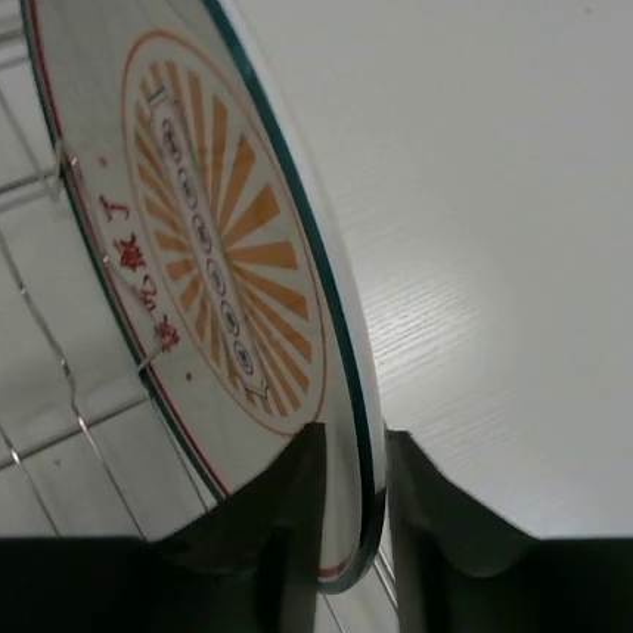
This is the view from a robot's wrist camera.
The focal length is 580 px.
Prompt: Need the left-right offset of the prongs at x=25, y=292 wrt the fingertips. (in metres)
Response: Probably 0.154 metres to the left.

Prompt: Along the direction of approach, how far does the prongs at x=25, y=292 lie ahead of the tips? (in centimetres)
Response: About 12.2 centimetres along the axis.

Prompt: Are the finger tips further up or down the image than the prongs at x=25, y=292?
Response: In the image, the finger tips appear further down.

